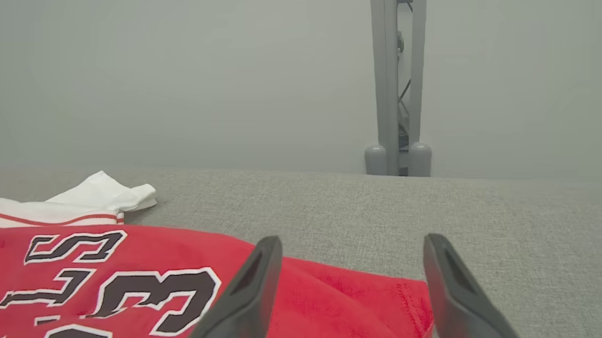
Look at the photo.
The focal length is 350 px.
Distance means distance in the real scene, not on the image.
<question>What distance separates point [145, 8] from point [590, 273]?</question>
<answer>627 millimetres.</answer>
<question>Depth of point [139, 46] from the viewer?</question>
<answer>607 millimetres.</answer>
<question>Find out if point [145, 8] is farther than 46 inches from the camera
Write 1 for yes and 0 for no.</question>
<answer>0</answer>
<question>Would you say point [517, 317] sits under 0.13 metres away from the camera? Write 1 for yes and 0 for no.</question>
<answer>0</answer>
